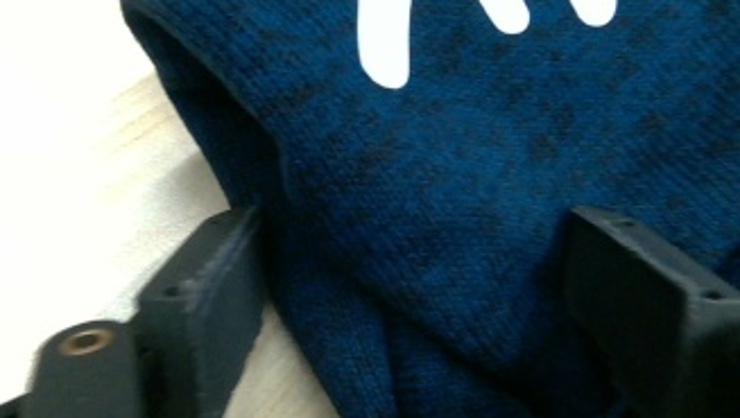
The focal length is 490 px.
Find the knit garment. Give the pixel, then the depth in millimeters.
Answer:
[526,143], 98 millimeters

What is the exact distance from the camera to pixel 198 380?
6.4cm

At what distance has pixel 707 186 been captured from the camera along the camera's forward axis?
3.97 inches

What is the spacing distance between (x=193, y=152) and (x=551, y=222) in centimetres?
8.4

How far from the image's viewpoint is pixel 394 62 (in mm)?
92

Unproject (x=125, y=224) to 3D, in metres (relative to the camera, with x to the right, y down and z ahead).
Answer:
(-0.055, 0.004, 0.109)

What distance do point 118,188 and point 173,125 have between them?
2.1 cm

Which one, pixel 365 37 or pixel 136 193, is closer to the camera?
pixel 365 37

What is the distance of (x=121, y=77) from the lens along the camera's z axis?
0.125 meters

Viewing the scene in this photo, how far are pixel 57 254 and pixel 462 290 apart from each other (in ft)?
0.280

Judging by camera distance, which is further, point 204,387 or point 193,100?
point 193,100

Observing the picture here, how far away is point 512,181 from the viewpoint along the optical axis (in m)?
0.092

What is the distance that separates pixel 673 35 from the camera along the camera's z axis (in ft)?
0.375

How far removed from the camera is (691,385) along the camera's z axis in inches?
2.58

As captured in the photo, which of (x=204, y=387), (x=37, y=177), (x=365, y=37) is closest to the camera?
(x=204, y=387)

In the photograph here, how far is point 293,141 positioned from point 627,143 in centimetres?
7.1

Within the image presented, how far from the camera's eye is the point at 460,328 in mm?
83

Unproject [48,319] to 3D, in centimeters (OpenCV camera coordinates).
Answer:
(-6.5, 2.2, 9.8)
